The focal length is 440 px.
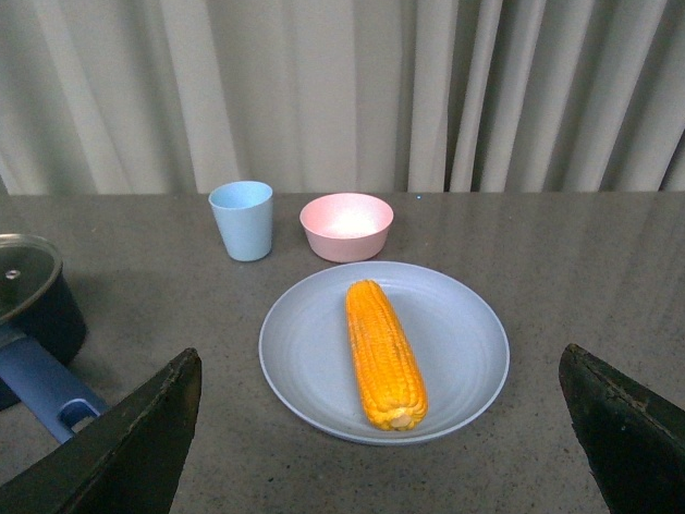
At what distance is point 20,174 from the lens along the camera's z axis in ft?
2.33

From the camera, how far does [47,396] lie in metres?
0.27

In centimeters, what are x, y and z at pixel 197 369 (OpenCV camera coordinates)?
(-3.3, 2.5, 9.7)

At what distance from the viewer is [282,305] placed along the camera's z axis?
42.7cm

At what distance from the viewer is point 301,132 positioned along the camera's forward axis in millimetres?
674

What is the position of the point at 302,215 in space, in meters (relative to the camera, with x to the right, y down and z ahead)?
(-0.051, -0.053, 0.550)

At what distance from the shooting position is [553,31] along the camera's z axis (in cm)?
57.9

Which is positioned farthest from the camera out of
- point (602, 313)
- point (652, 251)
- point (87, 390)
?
point (652, 251)

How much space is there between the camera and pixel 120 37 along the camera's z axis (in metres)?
0.59

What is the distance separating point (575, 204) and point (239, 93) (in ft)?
1.77

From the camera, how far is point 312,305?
449mm

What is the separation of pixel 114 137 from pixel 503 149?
1.953 ft

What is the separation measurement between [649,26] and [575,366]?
2.187ft

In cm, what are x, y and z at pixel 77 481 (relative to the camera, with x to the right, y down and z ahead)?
(-3.8, 3.2, 6.1)

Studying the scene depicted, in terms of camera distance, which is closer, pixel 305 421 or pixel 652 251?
pixel 305 421

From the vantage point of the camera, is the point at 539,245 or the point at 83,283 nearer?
the point at 83,283

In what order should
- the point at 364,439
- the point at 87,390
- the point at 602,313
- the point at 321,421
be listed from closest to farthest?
1. the point at 87,390
2. the point at 364,439
3. the point at 321,421
4. the point at 602,313

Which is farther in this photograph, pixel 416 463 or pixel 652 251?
pixel 652 251

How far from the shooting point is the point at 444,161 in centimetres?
67.9

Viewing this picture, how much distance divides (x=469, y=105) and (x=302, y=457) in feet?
1.72

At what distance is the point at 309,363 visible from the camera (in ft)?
1.29

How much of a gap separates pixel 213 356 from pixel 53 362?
0.14m

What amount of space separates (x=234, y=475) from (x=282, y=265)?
27.0cm
